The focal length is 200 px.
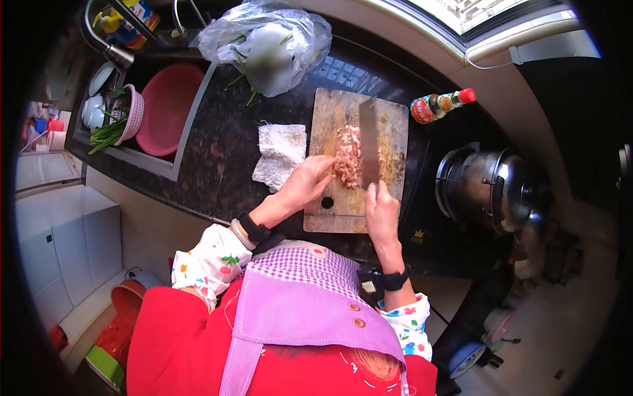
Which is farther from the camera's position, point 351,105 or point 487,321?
point 487,321

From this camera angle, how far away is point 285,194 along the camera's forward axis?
1.122 feet

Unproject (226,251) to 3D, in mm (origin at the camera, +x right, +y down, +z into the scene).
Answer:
(-156, 86, 288)

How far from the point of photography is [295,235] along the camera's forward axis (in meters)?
0.49

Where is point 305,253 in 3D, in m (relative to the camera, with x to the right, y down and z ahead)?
(-0.038, 0.110, 0.386)

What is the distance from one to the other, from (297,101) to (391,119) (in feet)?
0.78

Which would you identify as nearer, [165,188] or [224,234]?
[224,234]

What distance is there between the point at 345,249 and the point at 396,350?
349mm

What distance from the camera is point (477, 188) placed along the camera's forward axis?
1.239 feet

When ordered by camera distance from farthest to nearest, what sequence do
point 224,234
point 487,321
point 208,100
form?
point 487,321 → point 208,100 → point 224,234

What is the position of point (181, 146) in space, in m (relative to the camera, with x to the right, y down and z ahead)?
(-0.365, -0.129, 0.410)

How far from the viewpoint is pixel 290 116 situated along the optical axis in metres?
0.45

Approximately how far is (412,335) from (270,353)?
10.82 inches

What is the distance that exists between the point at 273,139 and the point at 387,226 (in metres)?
0.30

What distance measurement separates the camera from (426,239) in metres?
0.56

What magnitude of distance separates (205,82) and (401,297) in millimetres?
659

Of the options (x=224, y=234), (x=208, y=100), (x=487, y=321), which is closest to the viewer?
(x=224, y=234)

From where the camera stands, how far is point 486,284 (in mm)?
676

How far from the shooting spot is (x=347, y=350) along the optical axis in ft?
0.55

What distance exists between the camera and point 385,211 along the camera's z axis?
33.8 centimetres

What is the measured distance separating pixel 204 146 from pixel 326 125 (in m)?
0.30

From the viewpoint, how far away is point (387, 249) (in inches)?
13.20
